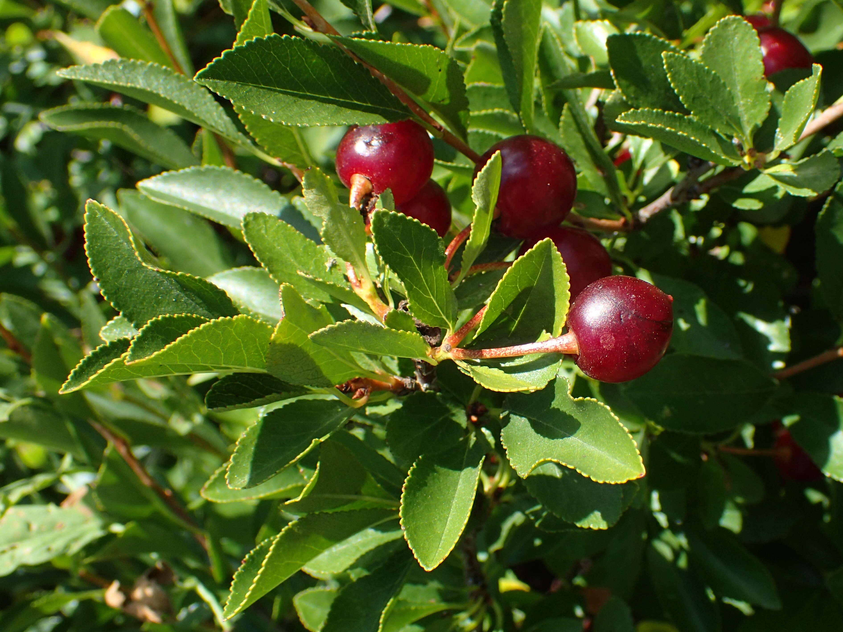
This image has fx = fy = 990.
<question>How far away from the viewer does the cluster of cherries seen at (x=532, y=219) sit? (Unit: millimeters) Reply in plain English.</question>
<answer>The z-distance from the camera to the cluster of cherries seen at (x=532, y=219) is 132 mm.</answer>
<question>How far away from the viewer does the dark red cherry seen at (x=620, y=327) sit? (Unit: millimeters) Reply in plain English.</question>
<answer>The z-distance from the camera to the dark red cherry seen at (x=620, y=327) is 114 mm.</answer>
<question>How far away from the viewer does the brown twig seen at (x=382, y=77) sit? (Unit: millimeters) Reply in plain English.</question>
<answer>The z-distance from the camera to the brown twig seen at (x=382, y=77) is 129 mm.</answer>
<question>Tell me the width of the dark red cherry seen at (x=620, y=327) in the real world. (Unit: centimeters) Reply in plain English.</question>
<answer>The width across the dark red cherry seen at (x=620, y=327) works out to 1.3 cm.</answer>
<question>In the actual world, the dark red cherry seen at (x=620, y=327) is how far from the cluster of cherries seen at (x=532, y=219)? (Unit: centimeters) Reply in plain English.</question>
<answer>The distance separating the dark red cherry seen at (x=620, y=327) and the cluster of cherries seen at (x=532, y=219) is roughly 2.5 cm.</answer>
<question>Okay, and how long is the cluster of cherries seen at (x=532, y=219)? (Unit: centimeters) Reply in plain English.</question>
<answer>At full length, the cluster of cherries seen at (x=532, y=219) measures close to 4.9 cm.</answer>
